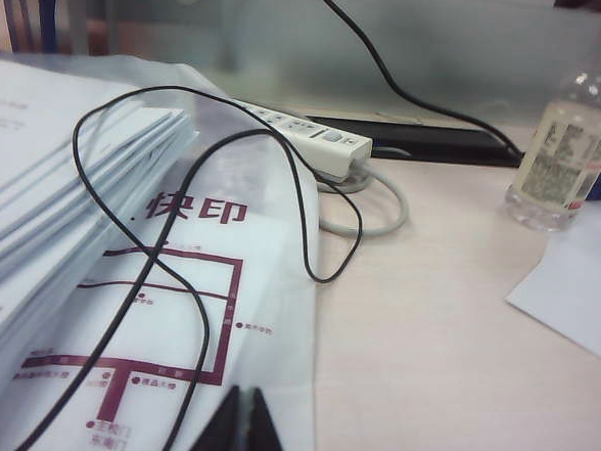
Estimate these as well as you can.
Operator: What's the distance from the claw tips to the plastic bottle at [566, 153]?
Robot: 0.400 meters.
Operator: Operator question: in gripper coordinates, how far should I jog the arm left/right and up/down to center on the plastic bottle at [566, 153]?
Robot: Right 0.242 meters / down 0.073 meters.
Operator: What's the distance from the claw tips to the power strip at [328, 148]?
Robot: 0.360 meters.
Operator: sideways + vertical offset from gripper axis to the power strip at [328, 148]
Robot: Right 0.042 meters / down 0.084 meters.
